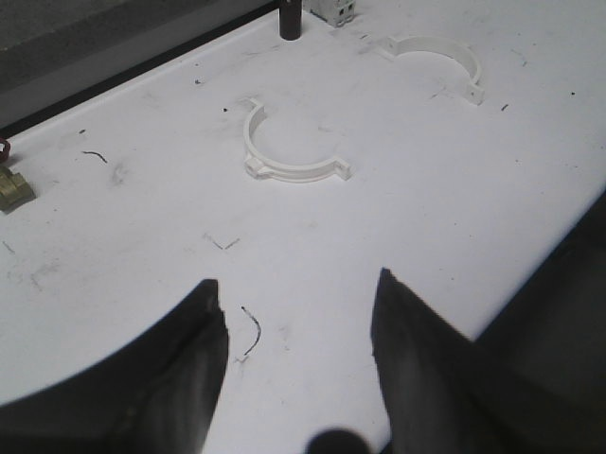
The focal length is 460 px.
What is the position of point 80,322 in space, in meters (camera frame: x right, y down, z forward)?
(-0.185, 0.096, 0.387)

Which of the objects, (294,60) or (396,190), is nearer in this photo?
(396,190)

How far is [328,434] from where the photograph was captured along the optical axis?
0.34 metres

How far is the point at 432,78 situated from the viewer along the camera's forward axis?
1.941 ft

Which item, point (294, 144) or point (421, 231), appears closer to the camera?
point (421, 231)

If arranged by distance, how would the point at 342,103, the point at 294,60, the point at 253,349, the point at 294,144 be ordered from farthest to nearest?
the point at 294,60 > the point at 342,103 > the point at 294,144 > the point at 253,349

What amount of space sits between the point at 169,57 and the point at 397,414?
0.59 m

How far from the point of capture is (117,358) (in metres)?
0.08

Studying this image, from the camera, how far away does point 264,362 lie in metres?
0.37

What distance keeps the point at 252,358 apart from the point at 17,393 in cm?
17.6

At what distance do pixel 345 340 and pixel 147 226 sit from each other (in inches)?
8.49

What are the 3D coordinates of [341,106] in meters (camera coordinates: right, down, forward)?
(0.045, -0.119, 0.557)

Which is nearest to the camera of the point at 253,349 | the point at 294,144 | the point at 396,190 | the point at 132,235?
the point at 253,349

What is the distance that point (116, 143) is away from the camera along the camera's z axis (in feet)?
1.69

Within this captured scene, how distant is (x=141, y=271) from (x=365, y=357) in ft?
0.68

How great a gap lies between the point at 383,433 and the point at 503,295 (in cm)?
16.0

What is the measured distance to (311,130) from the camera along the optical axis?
1.743 feet

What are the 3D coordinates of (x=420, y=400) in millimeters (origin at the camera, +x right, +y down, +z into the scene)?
(22, 37, 89)

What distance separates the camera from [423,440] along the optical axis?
8.7 centimetres

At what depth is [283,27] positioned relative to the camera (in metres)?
0.63

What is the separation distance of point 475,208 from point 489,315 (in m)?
0.11

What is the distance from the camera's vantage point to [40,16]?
0.49 m
